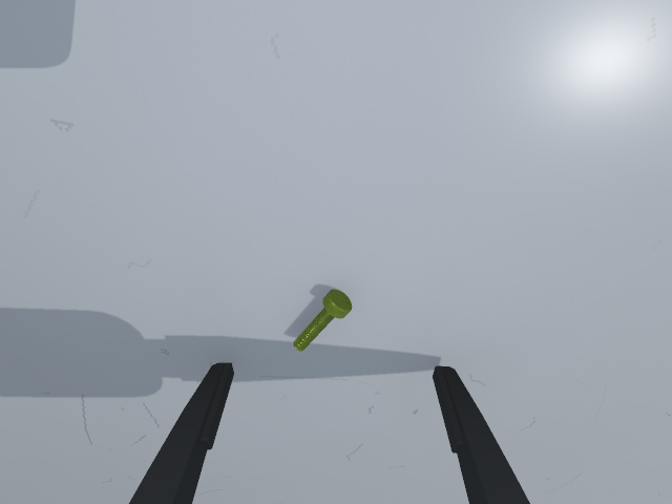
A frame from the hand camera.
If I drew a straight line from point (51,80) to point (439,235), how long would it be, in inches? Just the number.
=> 3
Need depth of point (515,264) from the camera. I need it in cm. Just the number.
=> 9
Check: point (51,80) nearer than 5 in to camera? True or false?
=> true
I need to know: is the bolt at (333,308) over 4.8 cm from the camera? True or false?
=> true
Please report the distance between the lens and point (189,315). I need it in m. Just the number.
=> 0.10
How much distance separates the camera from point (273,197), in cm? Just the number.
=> 8
